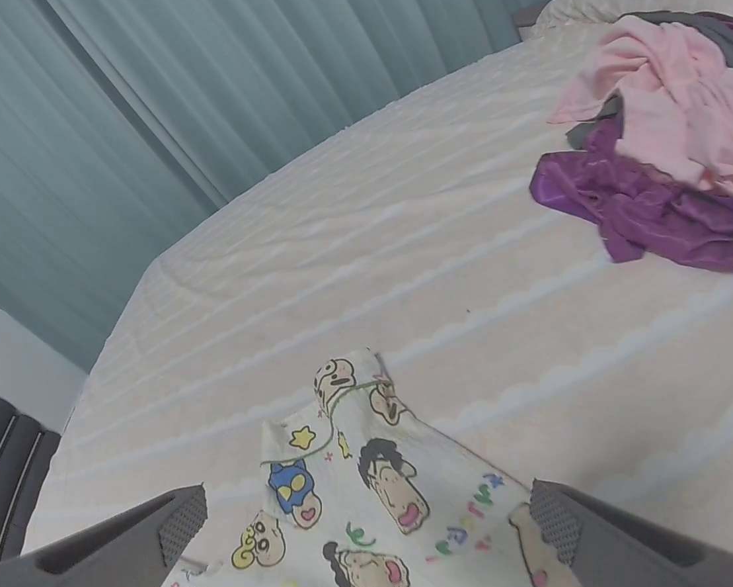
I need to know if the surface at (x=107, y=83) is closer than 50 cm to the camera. No
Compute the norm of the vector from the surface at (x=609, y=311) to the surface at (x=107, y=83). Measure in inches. ~64.0 in
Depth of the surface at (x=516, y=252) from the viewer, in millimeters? ~295 mm
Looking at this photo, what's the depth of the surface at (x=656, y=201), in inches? ~8.7 in
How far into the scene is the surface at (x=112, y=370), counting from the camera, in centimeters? ~64.3 cm
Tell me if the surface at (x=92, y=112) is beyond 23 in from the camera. Yes
